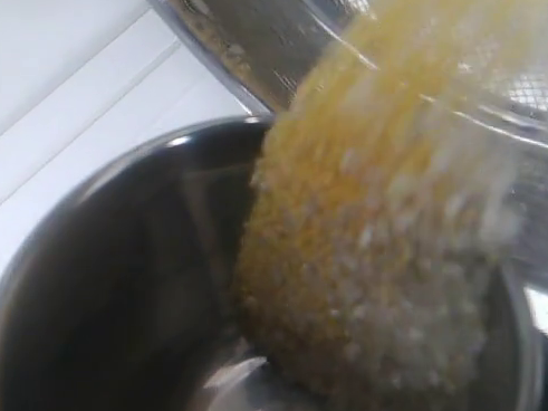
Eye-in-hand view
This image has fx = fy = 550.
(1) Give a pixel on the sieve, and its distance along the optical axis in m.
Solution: (249, 11), 0.171 m
